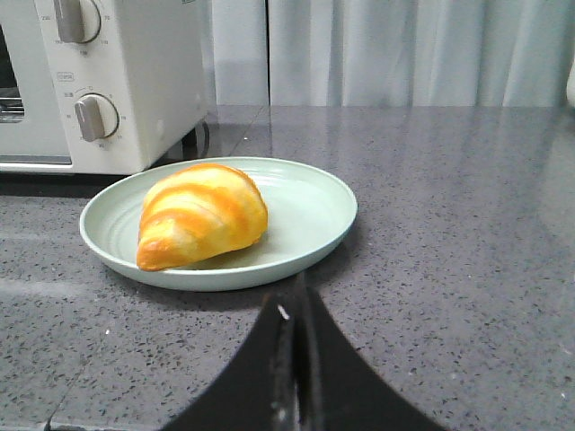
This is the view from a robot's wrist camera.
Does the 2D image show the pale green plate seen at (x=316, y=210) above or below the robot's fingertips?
above

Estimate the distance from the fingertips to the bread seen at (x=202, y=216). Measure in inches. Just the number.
6.0

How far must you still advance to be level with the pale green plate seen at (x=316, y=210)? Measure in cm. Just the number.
23.9

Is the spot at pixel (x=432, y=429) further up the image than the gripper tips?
no

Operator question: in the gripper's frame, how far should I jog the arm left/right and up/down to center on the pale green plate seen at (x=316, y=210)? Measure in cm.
2.1 to the right, 6.0 down

